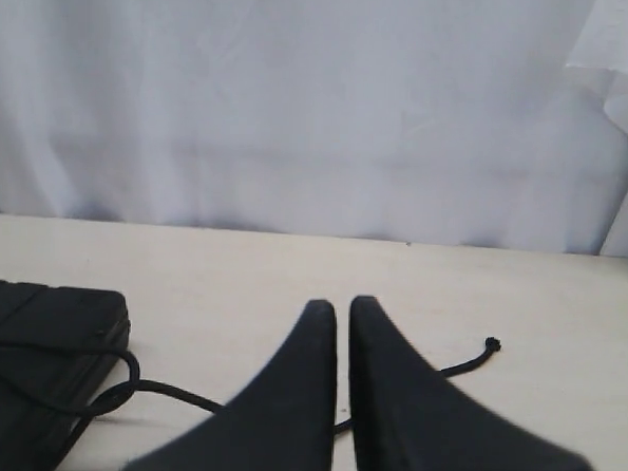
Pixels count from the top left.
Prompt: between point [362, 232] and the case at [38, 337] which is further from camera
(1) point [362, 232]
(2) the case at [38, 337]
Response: 1

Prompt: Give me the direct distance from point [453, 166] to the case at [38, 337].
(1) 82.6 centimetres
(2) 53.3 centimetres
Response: 2

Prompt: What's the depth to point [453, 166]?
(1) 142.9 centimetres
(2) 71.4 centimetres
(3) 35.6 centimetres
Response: 2

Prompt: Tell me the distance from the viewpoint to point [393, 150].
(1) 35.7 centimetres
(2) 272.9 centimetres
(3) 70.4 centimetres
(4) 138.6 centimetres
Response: 3

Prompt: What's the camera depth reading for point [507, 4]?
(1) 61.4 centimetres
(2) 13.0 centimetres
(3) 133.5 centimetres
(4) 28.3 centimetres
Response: 1

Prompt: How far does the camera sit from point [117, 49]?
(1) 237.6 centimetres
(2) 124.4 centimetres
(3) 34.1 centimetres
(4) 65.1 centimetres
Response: 4

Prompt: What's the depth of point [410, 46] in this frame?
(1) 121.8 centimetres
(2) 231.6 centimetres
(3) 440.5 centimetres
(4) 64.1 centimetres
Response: 4

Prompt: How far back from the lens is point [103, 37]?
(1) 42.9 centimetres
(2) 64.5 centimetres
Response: 2

